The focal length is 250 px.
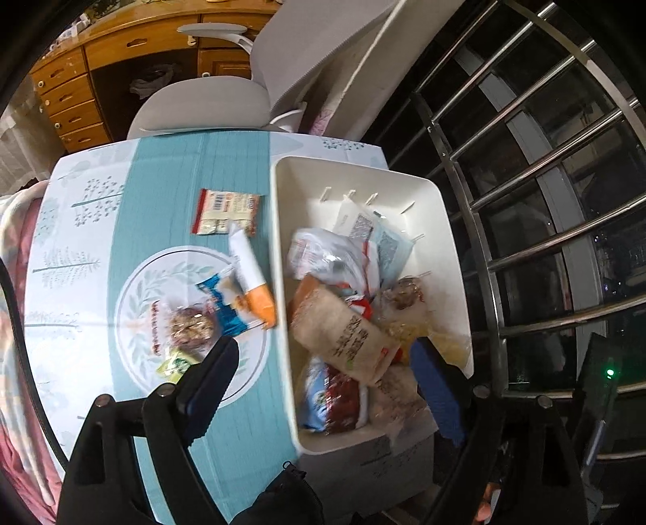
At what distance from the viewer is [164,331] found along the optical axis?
9.79 inches

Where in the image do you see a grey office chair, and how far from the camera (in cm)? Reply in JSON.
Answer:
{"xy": [202, 105], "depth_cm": 30.9}

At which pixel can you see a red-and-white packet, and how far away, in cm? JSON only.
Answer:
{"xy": [226, 212], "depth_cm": 29.9}

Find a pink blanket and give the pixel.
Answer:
[16, 250]

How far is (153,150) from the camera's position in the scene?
29.5 centimetres

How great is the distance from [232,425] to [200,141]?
1.357 feet

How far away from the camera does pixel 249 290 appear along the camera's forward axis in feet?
0.849

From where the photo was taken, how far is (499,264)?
345 mm

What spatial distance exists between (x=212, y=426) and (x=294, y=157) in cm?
33.7

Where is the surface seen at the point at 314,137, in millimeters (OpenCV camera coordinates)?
(-12, -244, 395)

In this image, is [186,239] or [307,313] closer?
[307,313]

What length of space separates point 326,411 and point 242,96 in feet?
2.779

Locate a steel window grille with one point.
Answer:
(525,202)

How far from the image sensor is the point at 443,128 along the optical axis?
1.427 ft

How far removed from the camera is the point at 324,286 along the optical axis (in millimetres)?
247

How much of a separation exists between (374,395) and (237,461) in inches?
7.68

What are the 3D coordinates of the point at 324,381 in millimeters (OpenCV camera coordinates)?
(4, 107, 234)

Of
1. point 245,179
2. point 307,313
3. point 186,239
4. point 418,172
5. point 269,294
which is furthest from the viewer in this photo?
point 418,172

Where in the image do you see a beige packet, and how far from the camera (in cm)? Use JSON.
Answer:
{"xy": [347, 335], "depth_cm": 24.0}

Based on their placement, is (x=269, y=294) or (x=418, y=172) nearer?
(x=269, y=294)

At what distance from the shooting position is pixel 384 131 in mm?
628

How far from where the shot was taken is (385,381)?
0.813 feet

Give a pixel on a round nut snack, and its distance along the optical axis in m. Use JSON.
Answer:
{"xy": [190, 327], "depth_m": 0.237}
